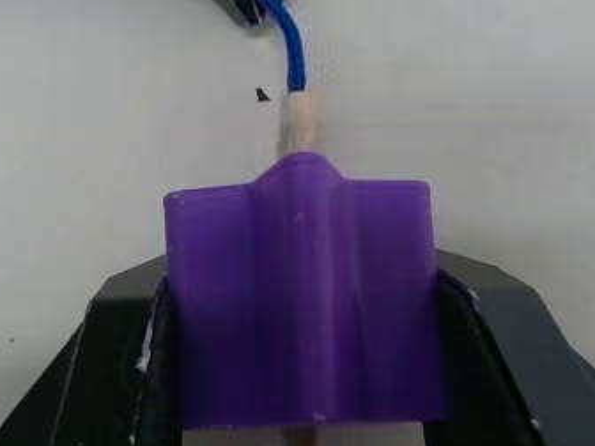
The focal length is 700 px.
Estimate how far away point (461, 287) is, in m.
0.076
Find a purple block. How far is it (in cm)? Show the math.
Pixel: (303, 269)
Endpoints: (296, 154), (310, 423)
Apparent span = sqrt((310 - 296)**2 + (423 - 154)**2) = 269 px
Actual span ~ 2.9 cm
Depth = focal length * actual span / apparent span = 700 * 2.9 / 269 = 7.5 cm
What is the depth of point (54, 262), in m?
0.102
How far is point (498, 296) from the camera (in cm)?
7.4
